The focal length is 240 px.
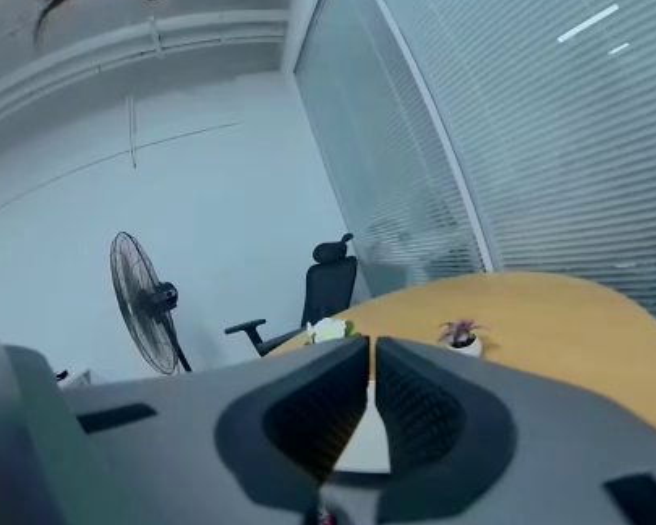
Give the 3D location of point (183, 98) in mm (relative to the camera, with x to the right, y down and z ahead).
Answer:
(-1239, -1253, 1632)

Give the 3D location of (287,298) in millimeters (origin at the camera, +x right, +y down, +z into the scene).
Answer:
(-293, 264, 1817)

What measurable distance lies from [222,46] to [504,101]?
246.0 cm

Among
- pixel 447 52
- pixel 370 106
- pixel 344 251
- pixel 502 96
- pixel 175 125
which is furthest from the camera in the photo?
pixel 175 125

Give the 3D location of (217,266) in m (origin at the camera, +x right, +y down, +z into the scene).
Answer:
(-0.774, 0.043, 1.724)

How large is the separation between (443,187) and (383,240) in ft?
1.967

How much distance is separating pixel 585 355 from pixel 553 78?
610mm

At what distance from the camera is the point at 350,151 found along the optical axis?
131.3cm

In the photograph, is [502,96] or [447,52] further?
[447,52]

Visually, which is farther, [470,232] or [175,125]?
[175,125]

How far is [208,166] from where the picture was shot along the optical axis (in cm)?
169.0

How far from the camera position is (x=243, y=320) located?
69.68 inches

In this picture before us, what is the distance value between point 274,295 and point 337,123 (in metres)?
1.240

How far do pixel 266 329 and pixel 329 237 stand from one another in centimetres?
81.1

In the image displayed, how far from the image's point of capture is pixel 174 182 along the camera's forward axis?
5.383 ft

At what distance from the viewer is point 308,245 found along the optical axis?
182.8cm

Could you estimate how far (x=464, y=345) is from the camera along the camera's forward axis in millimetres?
397

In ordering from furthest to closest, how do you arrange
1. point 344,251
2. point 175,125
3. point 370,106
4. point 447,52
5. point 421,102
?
point 175,125
point 344,251
point 370,106
point 421,102
point 447,52

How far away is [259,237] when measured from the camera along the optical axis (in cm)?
177.0

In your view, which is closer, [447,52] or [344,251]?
[447,52]

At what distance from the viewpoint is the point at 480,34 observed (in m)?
0.411

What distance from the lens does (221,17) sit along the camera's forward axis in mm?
1184

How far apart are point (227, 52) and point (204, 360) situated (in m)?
2.526
